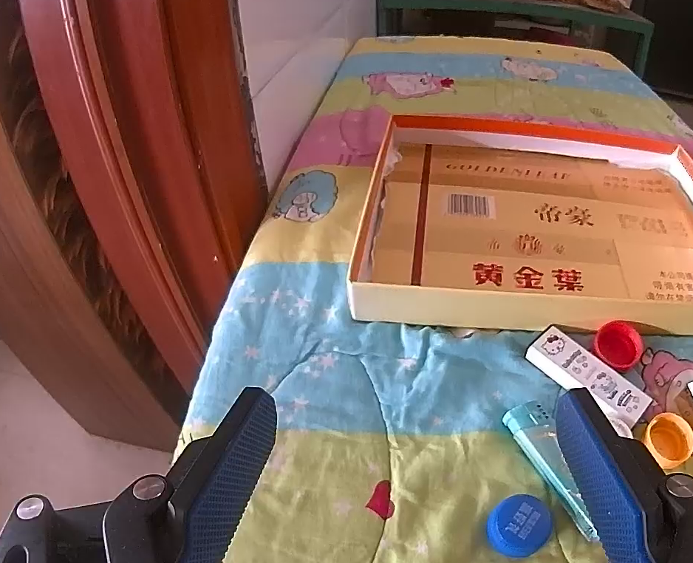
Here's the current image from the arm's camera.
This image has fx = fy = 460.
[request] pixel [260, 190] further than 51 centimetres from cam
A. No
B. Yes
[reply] A.
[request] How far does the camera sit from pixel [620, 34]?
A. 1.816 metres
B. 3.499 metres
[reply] A.
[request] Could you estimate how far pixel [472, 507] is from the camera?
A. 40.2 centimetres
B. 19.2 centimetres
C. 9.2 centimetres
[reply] B.
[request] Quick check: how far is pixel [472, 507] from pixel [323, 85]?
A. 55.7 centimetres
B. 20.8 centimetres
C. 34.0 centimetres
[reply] A.
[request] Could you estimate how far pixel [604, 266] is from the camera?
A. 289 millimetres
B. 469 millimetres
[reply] A.
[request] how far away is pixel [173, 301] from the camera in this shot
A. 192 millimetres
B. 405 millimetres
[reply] B.
